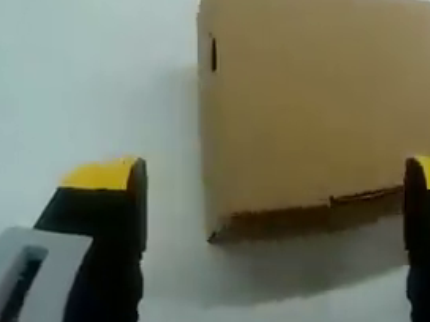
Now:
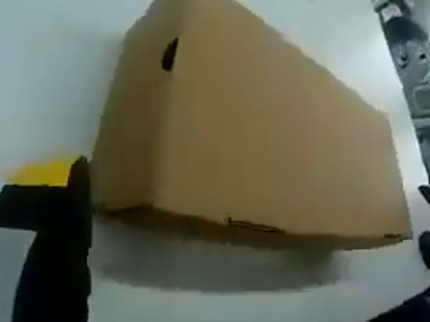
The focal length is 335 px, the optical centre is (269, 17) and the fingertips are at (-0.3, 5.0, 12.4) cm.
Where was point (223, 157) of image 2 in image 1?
[303, 132]
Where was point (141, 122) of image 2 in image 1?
[213, 133]
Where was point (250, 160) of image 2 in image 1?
[338, 124]
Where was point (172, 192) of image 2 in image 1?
[249, 192]
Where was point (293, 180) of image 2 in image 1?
[400, 126]
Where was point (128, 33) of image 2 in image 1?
[197, 57]
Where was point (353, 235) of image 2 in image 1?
out of view
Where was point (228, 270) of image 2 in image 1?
[375, 252]
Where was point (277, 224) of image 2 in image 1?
[395, 182]
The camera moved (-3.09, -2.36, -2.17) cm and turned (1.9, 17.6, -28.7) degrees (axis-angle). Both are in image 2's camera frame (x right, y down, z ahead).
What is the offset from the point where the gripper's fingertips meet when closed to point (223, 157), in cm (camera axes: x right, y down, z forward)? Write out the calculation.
Match in image 1: (303, 132)
Lens distortion: large, but it has little effect on this depth
With the camera's turn undone = (303, 132) rotated by (-1.9, -17.6, 28.7) degrees = (137, 125)
Shift in x = 137 - 223 = -86 px
Pixels from centre = 137 - 269 = -132 px
Depth = (focal length * move right - pixels from centre * move ahead) / shift = (335 * (-3.09) - (-132) * (-2.17)) / (-86) = (-1035.15 - 286.44) / (-86) = -1321.59 / (-86) = 15.4 cm
Right of the camera ~ -2.3 cm
Down from the camera ~ 6.9 cm
From the fingertips = (right, down, depth) - fingertips = (-2.3, 6.9, 15.4) - (-0.3, 5.0, 12.4) = (-2.0, 1.9, 3.0) cm
Between the fingers? no
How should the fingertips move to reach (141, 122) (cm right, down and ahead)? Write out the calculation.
Match in image 1: (213, 133)
Lens distortion: large, but it has little effect on this depth
With the camera's turn undone = (213, 133) rotated by (-1.9, -17.6, 28.7) degrees = (38, 87)
Shift in x = 38 - 141 = -103 px
Pixels from centre = 38 - 269 = -231 px
Depth = (focal length * move right - pixels from centre * move ahead) / shift = (335 * (-3.09) - (-231) * (-2.17)) / (-103) = (-1035.15 - 501.27) / (-103) = -1536.42 / (-103) = 14.9 cm
Right of the camera ~ -6.3 cm
Down from the camera ~ 5.1 cm
From the fingertips = (right, down, depth) - fingertips = (-6.3, 5.1, 14.9) - (-0.3, 5.0, 12.4) = (-6.0, 0.1, 2.5) cm
Between the fingers? no
